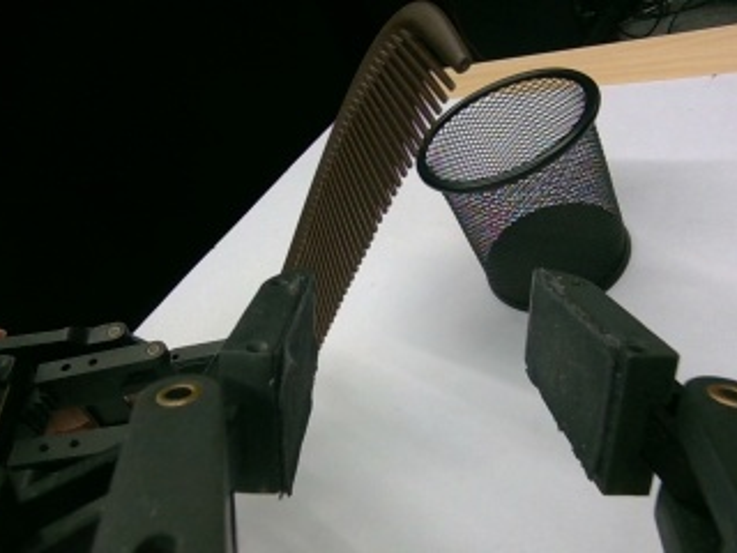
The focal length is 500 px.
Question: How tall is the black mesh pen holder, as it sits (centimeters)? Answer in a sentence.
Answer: It's 9.9 cm tall.

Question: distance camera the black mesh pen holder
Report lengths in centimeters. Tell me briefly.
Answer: About 24.7 cm from the camera.

